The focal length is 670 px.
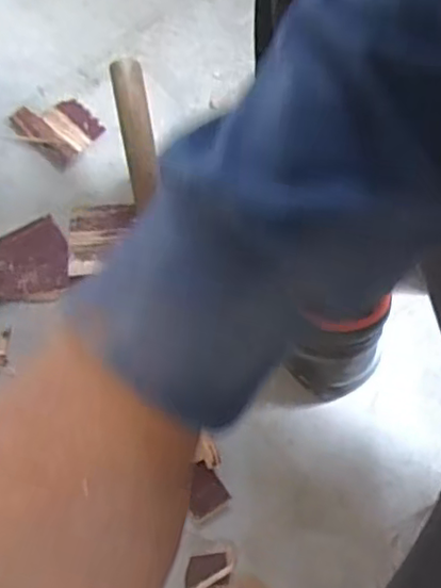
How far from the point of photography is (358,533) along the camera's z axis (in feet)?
2.010

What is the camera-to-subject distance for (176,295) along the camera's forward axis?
175 mm

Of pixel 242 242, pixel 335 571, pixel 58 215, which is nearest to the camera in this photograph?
pixel 242 242

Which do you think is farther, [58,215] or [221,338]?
[58,215]

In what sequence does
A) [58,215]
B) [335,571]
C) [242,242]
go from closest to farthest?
1. [242,242]
2. [335,571]
3. [58,215]

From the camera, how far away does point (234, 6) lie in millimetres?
813

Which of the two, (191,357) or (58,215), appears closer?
(191,357)

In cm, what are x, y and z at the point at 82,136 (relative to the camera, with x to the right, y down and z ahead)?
(-14.7, -16.5, 73.1)

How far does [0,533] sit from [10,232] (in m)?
0.559

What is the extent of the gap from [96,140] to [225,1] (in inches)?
9.55

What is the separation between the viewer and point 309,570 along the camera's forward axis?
59.5 cm

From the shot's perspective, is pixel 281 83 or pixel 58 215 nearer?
pixel 281 83

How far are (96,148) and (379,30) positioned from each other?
0.585 meters

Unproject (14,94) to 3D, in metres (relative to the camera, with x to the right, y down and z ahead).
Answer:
(-0.226, -0.217, 0.758)

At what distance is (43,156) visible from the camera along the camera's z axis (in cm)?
72.6

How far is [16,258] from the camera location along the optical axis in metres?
0.676

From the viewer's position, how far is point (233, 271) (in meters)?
0.174

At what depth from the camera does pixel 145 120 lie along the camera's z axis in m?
0.642

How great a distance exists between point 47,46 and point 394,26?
27.15 inches

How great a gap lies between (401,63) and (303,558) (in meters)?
0.519

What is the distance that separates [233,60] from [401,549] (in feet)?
1.799

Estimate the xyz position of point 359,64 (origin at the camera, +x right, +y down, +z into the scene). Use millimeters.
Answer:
(35, -57, 174)

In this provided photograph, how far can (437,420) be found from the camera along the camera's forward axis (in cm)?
64.1
